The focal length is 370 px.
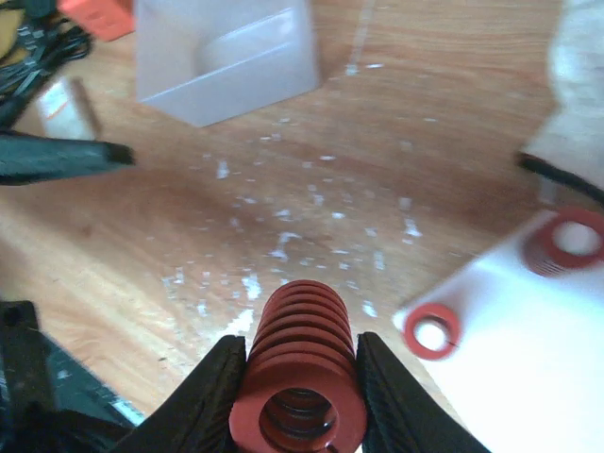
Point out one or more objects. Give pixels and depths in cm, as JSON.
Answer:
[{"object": "large spring", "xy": [300, 378], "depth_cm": 7.8}]

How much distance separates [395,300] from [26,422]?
0.21m

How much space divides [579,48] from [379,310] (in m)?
0.22

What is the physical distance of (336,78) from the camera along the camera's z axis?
31.1cm

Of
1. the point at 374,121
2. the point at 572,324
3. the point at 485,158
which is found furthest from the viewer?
the point at 374,121

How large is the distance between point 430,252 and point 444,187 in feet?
0.16

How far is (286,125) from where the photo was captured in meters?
0.32

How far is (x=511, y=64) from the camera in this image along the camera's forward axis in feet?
0.85

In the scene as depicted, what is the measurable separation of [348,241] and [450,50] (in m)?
0.17

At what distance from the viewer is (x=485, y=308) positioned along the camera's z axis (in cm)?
22.5

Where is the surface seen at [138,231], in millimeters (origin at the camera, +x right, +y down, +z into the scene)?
(-160, 7, 363)

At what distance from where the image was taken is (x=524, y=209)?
0.24 m

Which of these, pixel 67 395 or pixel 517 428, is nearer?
pixel 517 428

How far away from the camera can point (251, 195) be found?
32.1cm

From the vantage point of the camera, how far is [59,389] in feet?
1.20

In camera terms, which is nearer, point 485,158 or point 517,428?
point 517,428

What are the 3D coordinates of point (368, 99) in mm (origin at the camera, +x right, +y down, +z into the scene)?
(57, -101, 297)

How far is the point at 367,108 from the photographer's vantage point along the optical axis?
0.971ft
